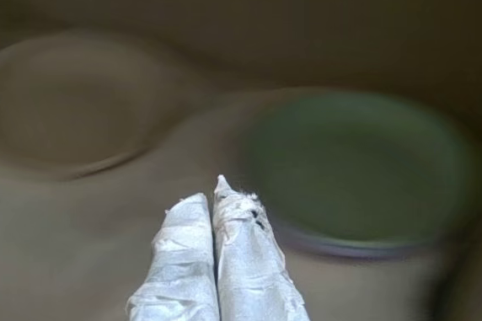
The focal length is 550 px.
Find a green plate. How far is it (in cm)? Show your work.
Position in the image: (362, 173)
Endpoints: (239, 167), (481, 185)
Apparent span = sqrt((481 - 239)^2 + (185 - 167)^2) = 243 px
Real span: about 18.6 cm
Depth = focal length * real span / apparent span = 550 * 18.6 / 243 = 42.1 cm
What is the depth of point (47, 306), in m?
0.538
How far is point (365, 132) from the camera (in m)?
0.480
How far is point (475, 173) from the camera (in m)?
0.423
